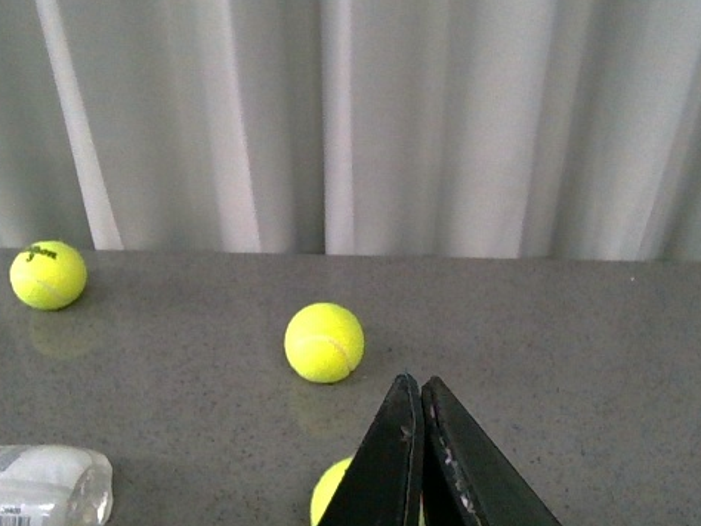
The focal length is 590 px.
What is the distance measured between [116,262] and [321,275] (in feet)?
0.800

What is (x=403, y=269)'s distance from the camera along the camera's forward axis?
26.85 inches

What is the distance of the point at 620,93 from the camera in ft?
2.056

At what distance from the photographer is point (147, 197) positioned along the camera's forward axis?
2.295 ft

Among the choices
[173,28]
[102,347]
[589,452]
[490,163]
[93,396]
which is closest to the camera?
[589,452]

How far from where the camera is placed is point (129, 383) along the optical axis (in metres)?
0.514

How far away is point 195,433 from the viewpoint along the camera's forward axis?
46.2cm

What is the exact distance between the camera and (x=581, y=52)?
2.012ft

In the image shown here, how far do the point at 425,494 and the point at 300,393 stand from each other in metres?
0.422

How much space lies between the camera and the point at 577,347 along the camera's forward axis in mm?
557

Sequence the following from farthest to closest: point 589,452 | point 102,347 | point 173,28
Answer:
point 173,28 > point 102,347 > point 589,452

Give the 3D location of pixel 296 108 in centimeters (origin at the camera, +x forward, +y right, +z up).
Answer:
(65.4, -6.0, 17.2)

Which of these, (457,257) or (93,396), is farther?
(457,257)

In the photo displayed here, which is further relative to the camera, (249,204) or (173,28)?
(249,204)

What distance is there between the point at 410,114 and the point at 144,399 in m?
0.395

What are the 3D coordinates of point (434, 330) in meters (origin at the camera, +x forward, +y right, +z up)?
(0.578, 0.082, -0.066)

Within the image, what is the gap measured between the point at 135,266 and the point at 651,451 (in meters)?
0.552

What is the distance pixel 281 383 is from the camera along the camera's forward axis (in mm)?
512

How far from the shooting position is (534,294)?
2.089ft

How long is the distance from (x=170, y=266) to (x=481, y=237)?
36.6 centimetres

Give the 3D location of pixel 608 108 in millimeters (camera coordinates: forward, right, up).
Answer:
(642, 285, 171)

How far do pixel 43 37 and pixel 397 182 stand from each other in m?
0.402

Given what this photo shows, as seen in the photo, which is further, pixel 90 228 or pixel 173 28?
pixel 90 228
